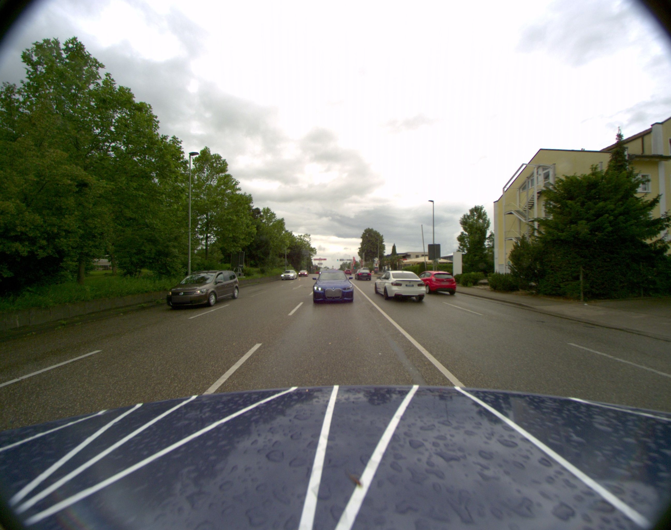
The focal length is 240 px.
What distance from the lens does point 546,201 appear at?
1122 centimetres

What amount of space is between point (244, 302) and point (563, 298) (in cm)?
1521

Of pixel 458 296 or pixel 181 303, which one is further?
pixel 458 296

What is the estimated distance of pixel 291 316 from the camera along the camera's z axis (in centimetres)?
827

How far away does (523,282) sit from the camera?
41.4 feet

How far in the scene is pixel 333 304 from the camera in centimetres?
1076

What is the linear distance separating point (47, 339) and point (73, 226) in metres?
3.55

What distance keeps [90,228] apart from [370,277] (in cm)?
2418

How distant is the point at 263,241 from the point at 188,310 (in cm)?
2066

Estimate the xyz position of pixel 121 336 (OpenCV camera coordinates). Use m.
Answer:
(-5.86, 1.88, 6.43)

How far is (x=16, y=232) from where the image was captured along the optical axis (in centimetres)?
604

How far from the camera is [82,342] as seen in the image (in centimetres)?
594

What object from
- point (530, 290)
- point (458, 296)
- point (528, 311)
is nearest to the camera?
point (528, 311)

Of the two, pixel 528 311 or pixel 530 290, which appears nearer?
pixel 528 311

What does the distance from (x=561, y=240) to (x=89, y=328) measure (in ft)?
60.0

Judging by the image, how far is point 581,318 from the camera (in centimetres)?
822

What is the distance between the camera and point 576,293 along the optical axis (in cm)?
1015

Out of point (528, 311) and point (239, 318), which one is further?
point (528, 311)

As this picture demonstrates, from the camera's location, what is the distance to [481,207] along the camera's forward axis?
37362mm

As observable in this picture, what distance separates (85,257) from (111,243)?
7.06ft

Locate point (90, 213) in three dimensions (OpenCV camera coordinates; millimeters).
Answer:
(-8359, -1824, 7986)

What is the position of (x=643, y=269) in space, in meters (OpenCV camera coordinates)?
(13.17, 0.09, 10.11)

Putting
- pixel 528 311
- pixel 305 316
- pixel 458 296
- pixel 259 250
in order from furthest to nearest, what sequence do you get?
1. pixel 259 250
2. pixel 458 296
3. pixel 528 311
4. pixel 305 316
